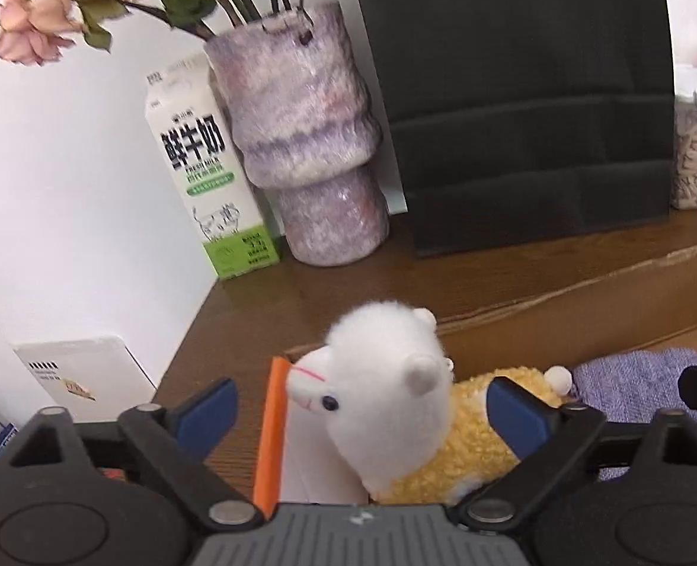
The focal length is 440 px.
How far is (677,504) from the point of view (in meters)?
0.05

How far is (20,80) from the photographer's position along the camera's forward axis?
1.498 feet

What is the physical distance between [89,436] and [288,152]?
310 millimetres

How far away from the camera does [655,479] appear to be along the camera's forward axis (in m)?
0.06

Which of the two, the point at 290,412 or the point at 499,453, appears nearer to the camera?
the point at 499,453

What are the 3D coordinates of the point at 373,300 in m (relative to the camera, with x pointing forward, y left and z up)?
(0.380, -0.022, -0.015)

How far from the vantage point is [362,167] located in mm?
397

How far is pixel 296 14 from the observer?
295mm

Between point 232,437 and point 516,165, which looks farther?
point 516,165

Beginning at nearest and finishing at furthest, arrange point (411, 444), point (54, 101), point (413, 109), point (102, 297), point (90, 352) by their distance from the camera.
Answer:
point (411, 444) < point (413, 109) < point (54, 101) < point (102, 297) < point (90, 352)

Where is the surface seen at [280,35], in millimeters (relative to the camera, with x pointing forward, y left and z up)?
(300, 54, 190)

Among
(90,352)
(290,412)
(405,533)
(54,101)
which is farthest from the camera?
(90,352)

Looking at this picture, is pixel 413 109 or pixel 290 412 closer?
pixel 290 412

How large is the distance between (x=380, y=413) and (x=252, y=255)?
33.5 centimetres

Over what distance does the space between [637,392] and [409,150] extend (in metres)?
0.25

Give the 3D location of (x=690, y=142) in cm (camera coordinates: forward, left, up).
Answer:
(29.7, -30.9, 12.6)

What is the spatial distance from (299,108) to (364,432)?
0.865ft

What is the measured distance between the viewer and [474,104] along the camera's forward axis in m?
0.32

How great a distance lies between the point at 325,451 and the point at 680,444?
0.17 meters

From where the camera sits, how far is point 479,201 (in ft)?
1.21

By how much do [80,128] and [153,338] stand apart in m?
0.38

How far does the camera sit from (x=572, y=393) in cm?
23.4

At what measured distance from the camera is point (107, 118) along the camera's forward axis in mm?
485
